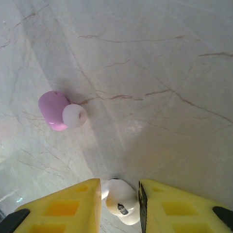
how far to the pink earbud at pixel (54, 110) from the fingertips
The fingertips are 5.1cm from the pink earbud at pixel (54, 110).
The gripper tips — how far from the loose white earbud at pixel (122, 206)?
0.8cm from the fingertips.
